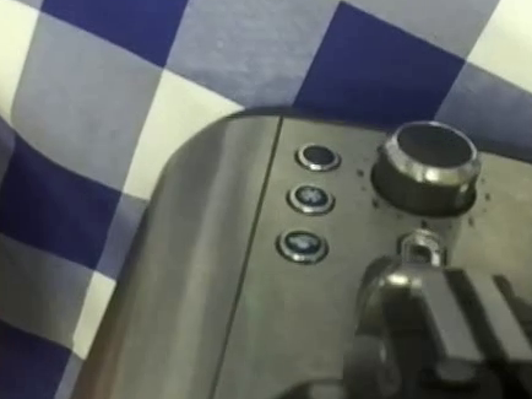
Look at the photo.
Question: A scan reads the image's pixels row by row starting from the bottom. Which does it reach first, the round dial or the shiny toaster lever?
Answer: The shiny toaster lever.

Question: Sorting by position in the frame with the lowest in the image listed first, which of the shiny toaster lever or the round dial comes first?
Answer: The shiny toaster lever.

